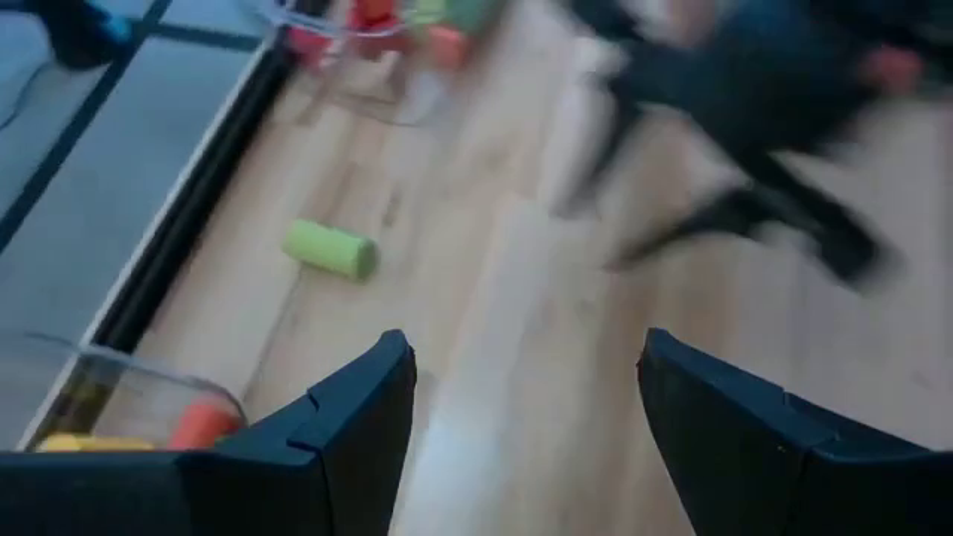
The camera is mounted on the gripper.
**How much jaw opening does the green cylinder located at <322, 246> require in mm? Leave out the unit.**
29

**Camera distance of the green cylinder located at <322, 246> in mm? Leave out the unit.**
353

